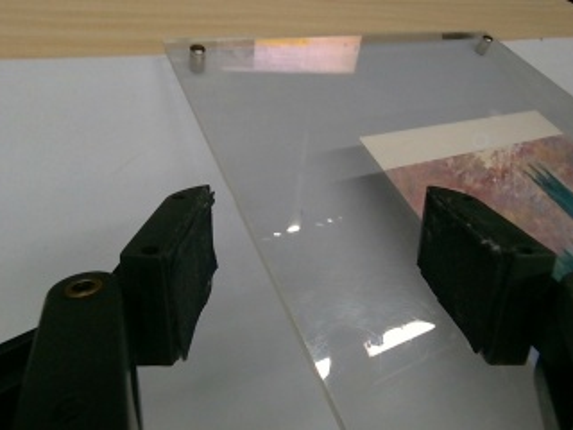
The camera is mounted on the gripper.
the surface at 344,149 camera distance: 211 mm
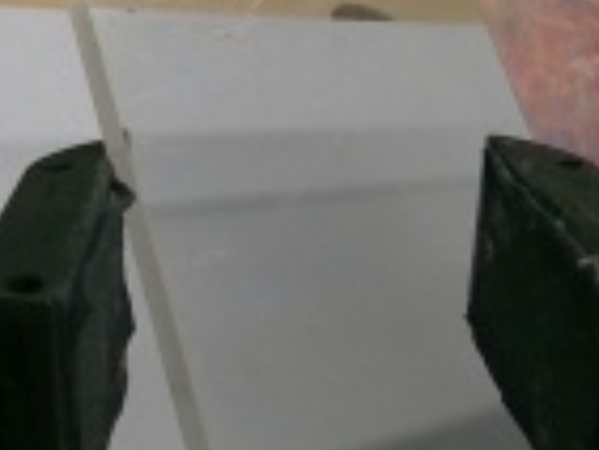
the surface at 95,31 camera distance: 111 mm
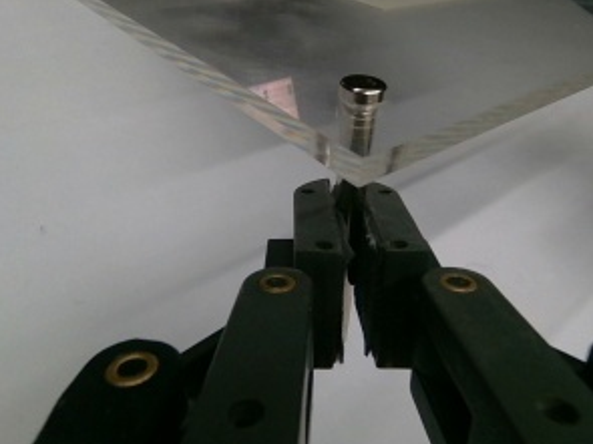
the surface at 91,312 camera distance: 158 mm
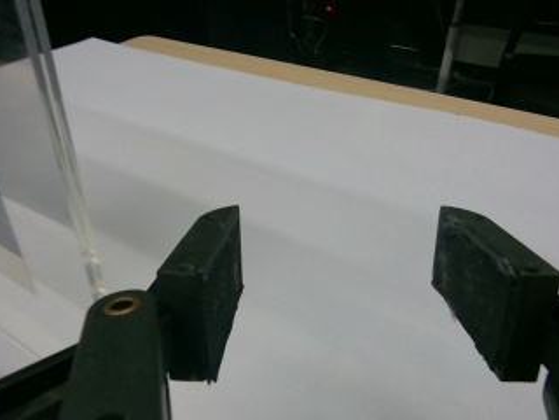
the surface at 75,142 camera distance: 412 mm
